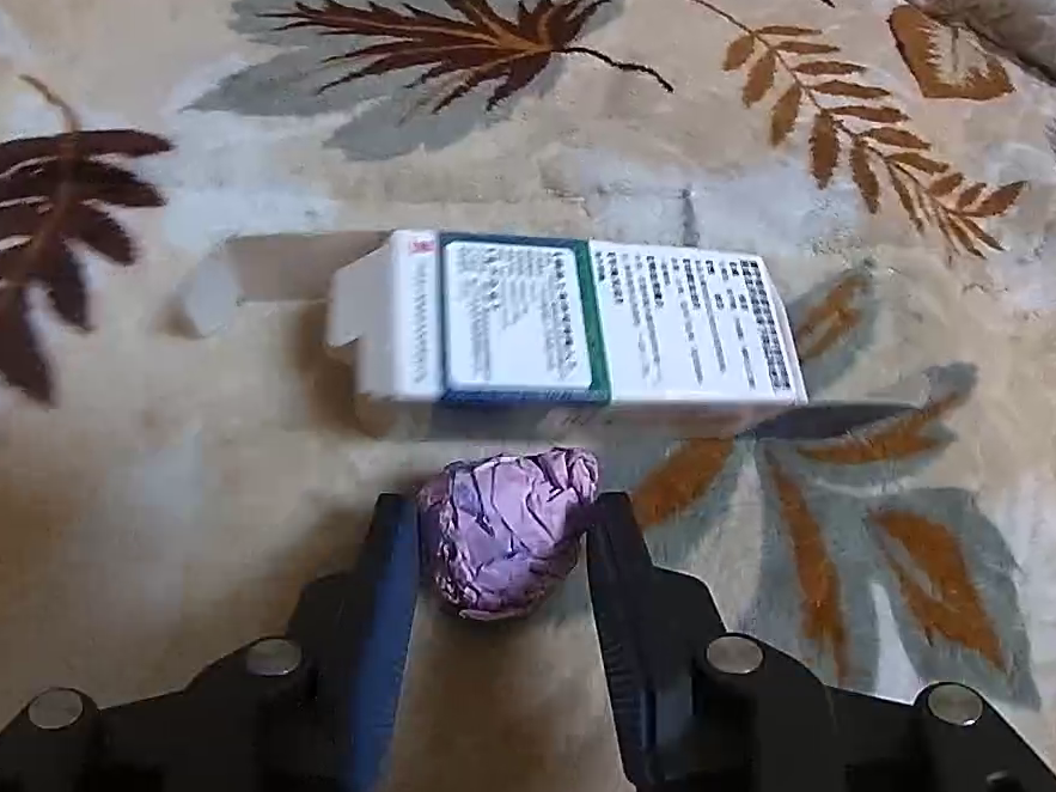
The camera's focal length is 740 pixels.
Q: Let's figure out how wide the white carton is.
A: Approx. 1.4 inches
Q: The white carton, length end to end?
A: Approx. 3.5 inches
Q: Estimate the distance from the camera to the white carton.
A: Approx. 4.9 inches
